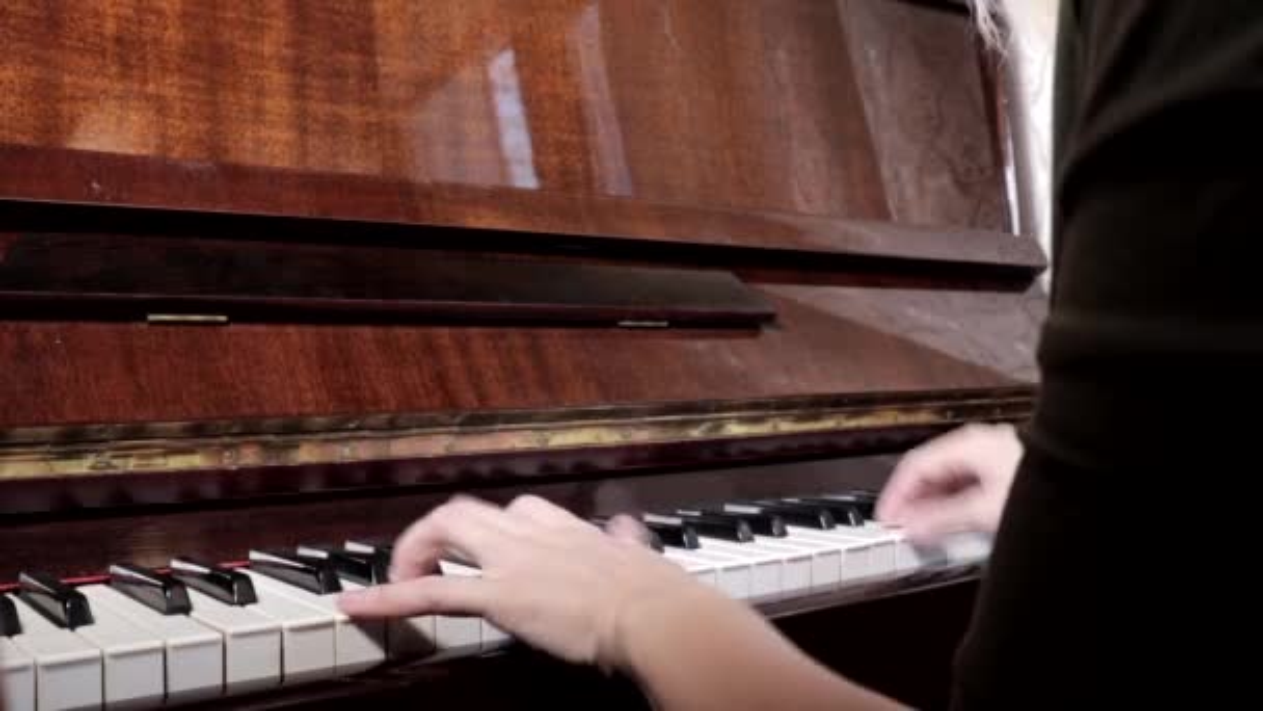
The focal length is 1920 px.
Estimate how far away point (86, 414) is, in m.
0.888
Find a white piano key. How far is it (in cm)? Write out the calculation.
Pixel: (347, 630)
Opposite edges: (246, 570), (385, 660)
Size in the image = √((385 − 246)² + (660 − 570)²) = 166 px
Real size ≈ 6.8 cm
Depth = focal length × real size / size in the image = 1920 × 6.8 / 166 = 78.7 cm
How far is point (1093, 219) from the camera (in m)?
0.573
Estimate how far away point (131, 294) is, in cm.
91.9
